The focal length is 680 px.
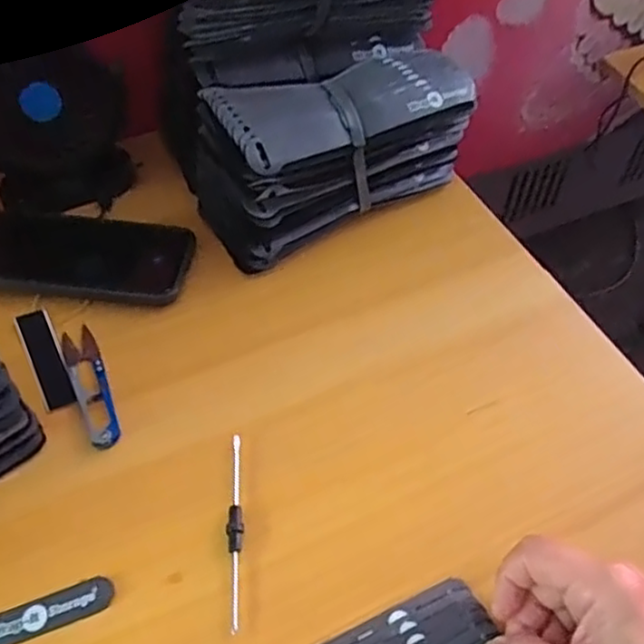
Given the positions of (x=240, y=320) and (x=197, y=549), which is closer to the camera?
(x=197, y=549)

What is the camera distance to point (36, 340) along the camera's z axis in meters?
0.480

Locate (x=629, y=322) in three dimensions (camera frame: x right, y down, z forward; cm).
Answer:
(52.7, 0.1, 116.7)

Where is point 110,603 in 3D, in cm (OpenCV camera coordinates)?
(-11.6, 15.5, 37.4)

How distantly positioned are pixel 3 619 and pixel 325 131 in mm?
368

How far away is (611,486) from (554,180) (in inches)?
32.98

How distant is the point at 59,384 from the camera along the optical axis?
45.9 centimetres

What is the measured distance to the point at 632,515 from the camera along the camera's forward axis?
408mm

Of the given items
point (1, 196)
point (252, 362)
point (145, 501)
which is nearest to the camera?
point (145, 501)

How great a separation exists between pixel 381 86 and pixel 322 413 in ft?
0.827

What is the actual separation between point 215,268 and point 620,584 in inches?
13.64

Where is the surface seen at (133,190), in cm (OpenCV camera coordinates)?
(-16.0, -11.2, 57.9)

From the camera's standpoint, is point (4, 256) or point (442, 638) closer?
point (442, 638)

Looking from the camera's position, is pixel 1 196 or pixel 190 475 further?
pixel 1 196

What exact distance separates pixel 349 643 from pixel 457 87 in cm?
40.2

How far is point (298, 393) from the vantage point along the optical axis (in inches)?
17.91

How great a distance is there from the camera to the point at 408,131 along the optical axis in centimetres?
52.3

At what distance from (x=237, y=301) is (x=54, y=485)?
0.176 m

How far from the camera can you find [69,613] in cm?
36.8

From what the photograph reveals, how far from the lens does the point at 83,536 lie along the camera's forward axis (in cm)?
39.6

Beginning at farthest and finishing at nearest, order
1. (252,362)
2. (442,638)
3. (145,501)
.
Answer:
(252,362) → (145,501) → (442,638)

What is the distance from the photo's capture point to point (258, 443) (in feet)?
1.407

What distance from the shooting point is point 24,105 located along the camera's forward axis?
1.628 feet
